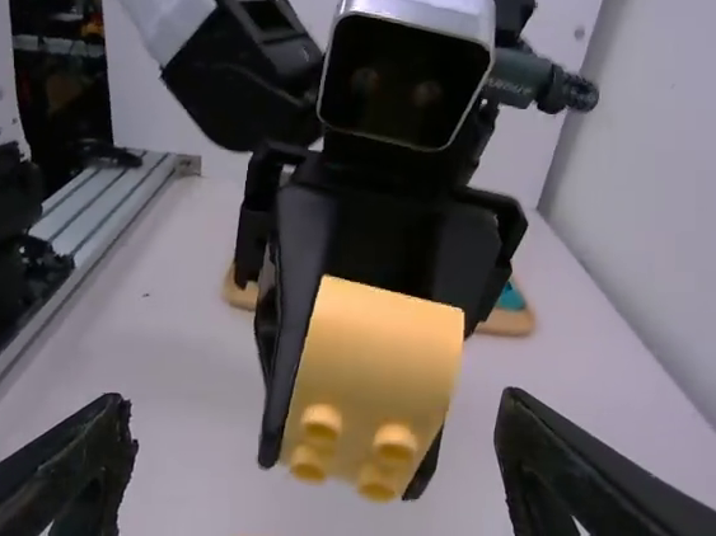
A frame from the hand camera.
**Question:** Work out how far left or right the yellow block @ (378,370) is from the claw.
**Answer:** Right: 13mm

**Question:** Seen from my wrist camera, is the yellow block @ (378,370) above or below my line, and how far?
**Answer:** Up: 3mm

